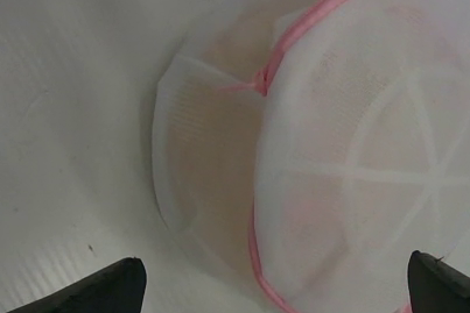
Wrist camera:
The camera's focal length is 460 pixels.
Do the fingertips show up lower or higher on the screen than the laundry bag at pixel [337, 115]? lower
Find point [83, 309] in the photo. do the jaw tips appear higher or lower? higher
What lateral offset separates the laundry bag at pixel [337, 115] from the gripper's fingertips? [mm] right by 22 millimetres
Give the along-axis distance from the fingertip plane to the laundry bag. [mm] 50 millimetres
